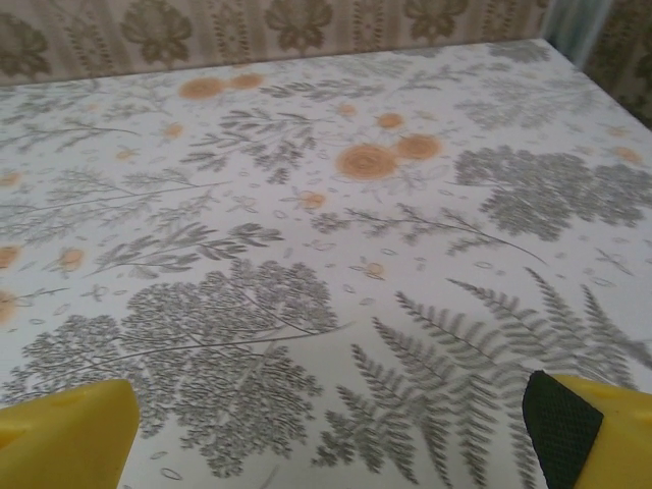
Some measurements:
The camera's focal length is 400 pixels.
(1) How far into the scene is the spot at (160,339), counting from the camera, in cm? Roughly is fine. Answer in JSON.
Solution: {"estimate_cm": 19}
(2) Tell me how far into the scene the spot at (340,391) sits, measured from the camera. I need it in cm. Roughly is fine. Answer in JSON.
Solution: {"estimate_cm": 17}
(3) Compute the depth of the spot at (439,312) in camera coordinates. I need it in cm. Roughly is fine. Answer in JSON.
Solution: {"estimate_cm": 20}
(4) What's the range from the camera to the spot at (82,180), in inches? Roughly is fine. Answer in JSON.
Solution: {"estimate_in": 11}
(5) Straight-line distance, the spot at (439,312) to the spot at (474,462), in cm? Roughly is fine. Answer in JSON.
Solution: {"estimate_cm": 7}
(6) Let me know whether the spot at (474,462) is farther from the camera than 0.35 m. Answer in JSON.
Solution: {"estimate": false}
